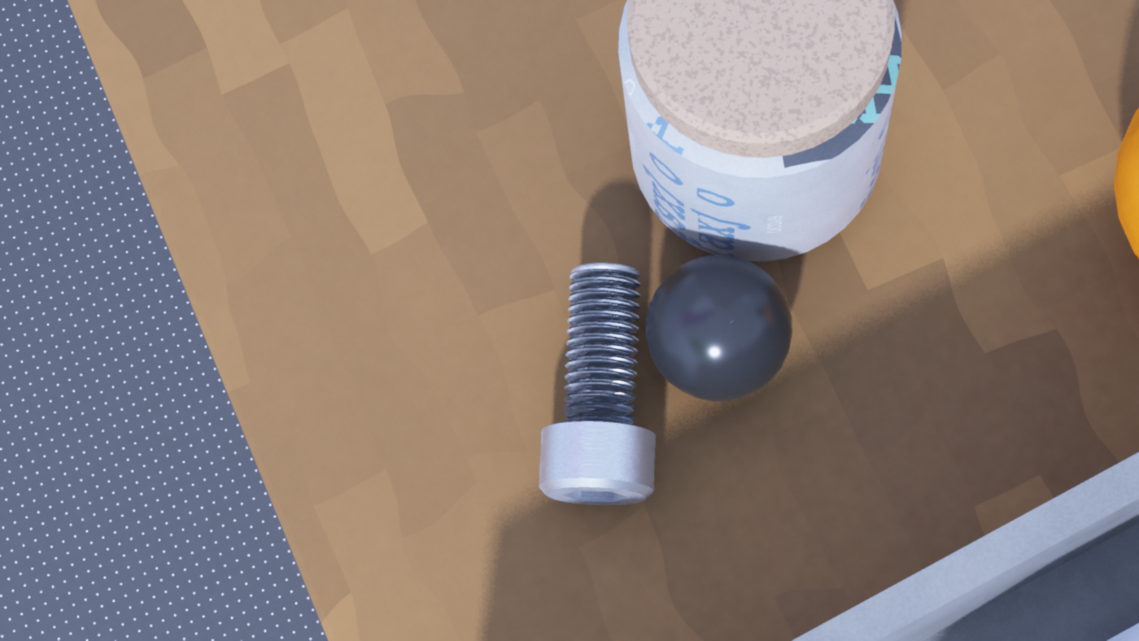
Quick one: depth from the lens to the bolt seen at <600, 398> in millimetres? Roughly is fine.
~650mm
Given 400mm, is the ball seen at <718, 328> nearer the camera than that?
no
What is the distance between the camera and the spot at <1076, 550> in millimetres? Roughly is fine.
~631mm
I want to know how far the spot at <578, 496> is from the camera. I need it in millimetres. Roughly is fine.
~658mm
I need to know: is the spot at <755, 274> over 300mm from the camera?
yes
